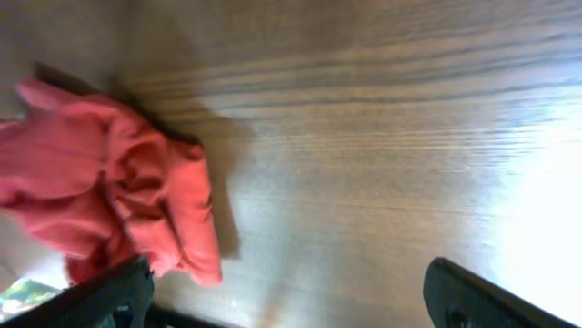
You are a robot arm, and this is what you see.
<question>Which way should the end effector shift to line up with the orange cloth at (x=105, y=185), left or right?</question>
<answer>left</answer>
<question>How much more must the gripper move forward for its fingers to be level with the orange cloth at (x=105, y=185)?</question>
<answer>0.112 meters</answer>
